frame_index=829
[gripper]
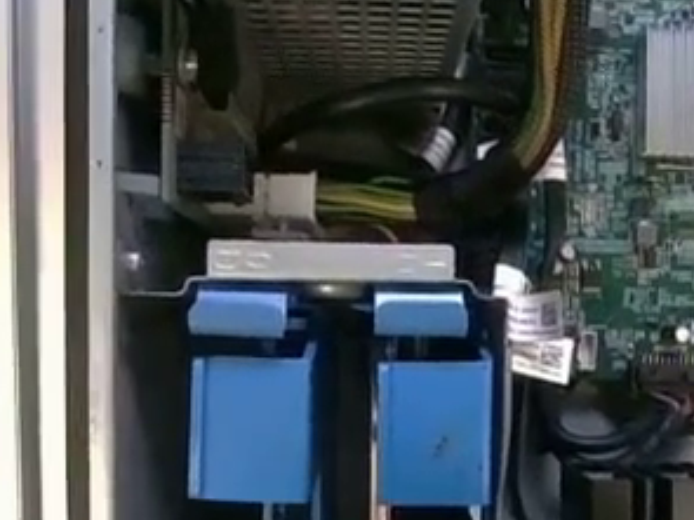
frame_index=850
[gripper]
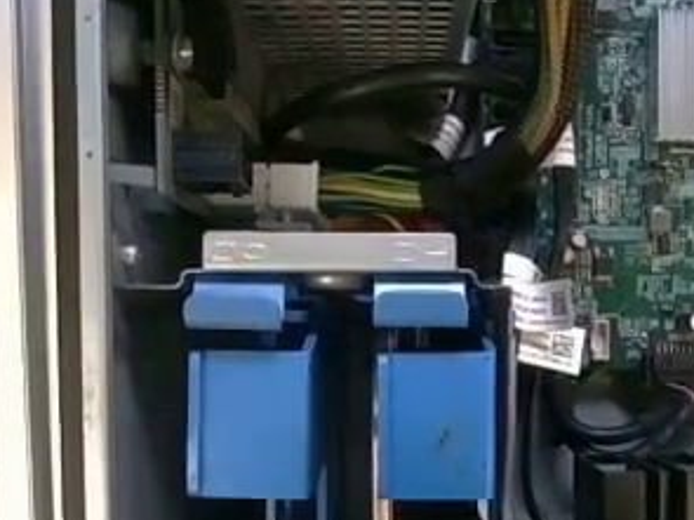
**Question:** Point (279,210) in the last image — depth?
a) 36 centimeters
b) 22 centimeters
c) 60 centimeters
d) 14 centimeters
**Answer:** b

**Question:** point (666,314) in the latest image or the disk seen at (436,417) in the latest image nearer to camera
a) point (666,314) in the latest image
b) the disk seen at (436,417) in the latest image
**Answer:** b

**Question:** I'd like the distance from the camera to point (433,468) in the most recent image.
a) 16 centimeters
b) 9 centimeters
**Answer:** a

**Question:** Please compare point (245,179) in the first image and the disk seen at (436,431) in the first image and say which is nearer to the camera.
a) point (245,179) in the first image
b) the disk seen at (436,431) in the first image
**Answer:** b

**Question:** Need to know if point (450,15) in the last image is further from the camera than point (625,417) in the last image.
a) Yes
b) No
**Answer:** b

